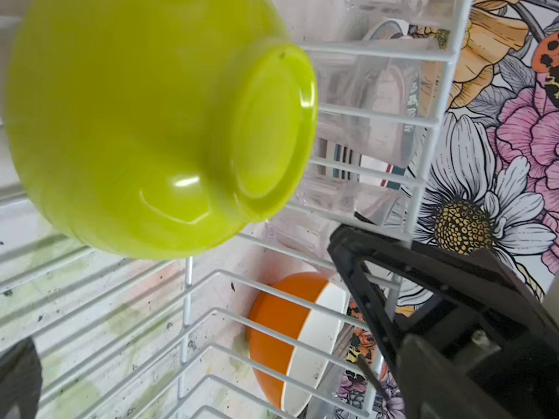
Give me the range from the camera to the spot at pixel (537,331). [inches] approx. 6.6 inches
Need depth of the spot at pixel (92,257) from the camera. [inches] approx. 6.6 inches
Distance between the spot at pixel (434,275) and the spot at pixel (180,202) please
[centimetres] approx. 12.6 centimetres
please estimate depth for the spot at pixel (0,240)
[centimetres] approx. 12.6 centimetres
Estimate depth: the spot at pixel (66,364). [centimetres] approx. 17.5 centimetres
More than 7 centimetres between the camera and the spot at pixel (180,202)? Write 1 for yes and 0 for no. 1
